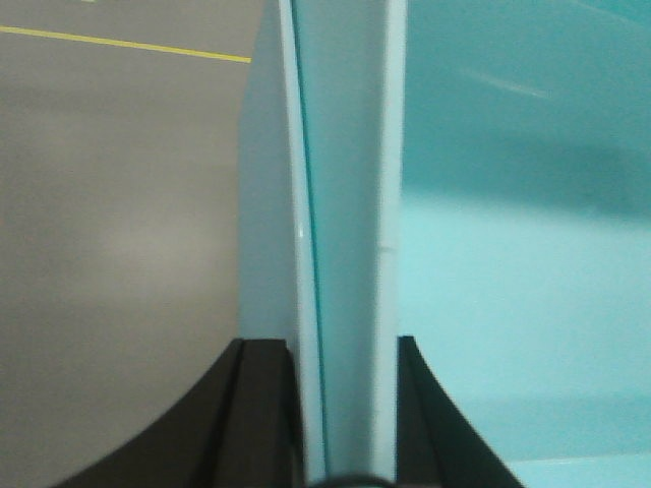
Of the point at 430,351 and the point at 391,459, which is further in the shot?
the point at 430,351

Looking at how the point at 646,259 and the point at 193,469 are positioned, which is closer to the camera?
the point at 193,469

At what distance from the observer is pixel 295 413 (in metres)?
0.096

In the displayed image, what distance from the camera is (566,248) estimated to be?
9.33 inches

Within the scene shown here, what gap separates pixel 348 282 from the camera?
0.313 feet

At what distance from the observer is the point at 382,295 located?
8.3 cm

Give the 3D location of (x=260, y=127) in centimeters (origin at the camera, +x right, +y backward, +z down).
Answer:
(-1.9, -17.8, -3.3)

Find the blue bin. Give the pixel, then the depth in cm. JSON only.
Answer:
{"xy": [509, 305], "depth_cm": 23.0}

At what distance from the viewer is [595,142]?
0.857ft

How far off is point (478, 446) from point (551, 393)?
18.6 cm

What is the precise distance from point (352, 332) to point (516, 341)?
6.54 inches

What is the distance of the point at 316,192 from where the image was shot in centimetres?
11.3

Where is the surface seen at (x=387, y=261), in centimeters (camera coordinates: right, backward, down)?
(1.2, -8.4, 0.7)

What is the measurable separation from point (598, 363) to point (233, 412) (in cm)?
21.7

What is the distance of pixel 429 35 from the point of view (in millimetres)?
216

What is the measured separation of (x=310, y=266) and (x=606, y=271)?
194mm

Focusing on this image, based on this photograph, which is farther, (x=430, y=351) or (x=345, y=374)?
(x=430, y=351)

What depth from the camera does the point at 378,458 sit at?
74mm
